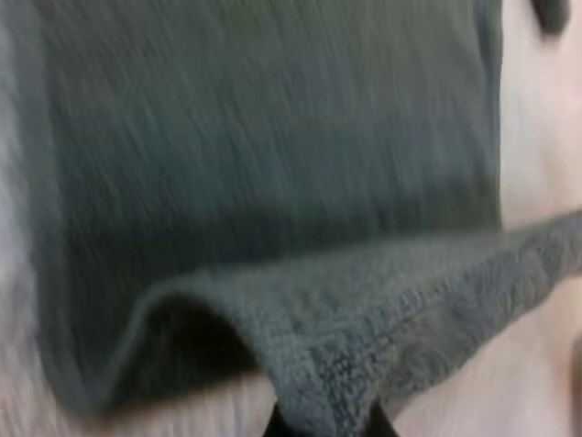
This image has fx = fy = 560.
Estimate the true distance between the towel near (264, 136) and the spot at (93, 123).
4.3 cm
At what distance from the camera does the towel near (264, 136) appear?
13.6 cm
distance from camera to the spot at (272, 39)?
13.9 cm
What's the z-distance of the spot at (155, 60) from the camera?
11.5 cm
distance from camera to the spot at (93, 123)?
10.5 cm
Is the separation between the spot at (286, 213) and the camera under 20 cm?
Yes
